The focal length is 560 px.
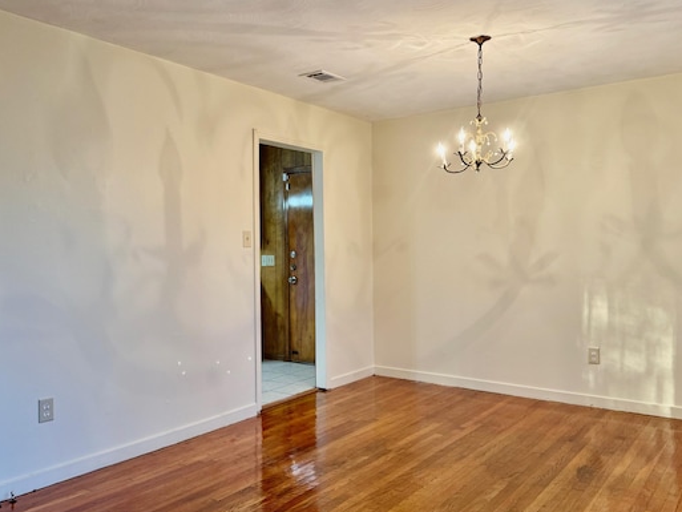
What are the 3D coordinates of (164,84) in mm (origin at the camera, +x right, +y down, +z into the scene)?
(-1127, -1094, 3580)

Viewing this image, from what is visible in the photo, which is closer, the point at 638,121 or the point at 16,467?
the point at 16,467

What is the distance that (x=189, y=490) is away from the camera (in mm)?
2926

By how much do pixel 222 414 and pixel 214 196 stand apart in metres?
1.54

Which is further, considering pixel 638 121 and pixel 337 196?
pixel 337 196

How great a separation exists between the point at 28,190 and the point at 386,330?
3421mm

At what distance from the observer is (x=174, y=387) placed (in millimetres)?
3652

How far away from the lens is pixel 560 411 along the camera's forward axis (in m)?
4.21

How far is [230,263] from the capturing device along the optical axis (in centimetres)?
405

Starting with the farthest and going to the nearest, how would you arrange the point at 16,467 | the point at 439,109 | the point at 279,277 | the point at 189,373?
the point at 279,277, the point at 439,109, the point at 189,373, the point at 16,467

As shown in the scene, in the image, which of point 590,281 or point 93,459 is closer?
point 93,459

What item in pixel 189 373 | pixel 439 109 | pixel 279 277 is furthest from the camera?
pixel 279 277

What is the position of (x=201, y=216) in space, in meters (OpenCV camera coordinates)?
(-0.95, -0.27, 3.83)

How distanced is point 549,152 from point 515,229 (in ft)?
2.21

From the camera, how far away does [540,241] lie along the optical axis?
4.53m

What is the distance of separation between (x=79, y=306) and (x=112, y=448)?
2.85 feet

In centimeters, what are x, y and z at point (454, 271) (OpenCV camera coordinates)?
(101, 14, 499)

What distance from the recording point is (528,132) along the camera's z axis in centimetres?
458

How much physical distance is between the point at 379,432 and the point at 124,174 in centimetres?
233

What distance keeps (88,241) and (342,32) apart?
6.06 feet

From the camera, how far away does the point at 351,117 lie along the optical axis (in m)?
5.22

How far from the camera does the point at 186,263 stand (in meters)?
3.73

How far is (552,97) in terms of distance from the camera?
14.6ft
